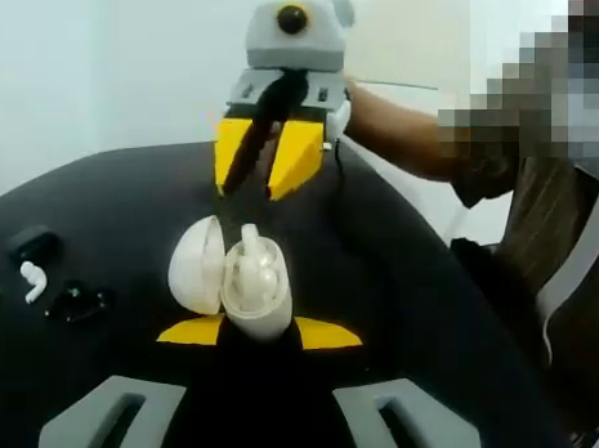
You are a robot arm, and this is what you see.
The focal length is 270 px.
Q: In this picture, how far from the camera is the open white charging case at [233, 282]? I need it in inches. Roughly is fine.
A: 4 in
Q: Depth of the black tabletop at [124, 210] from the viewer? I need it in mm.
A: 272 mm
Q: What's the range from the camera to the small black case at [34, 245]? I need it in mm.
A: 181 mm
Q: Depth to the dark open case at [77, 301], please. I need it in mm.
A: 131 mm
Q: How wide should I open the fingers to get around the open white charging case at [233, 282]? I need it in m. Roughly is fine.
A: 0.03 m
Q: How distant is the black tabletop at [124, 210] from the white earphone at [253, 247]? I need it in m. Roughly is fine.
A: 0.23 m
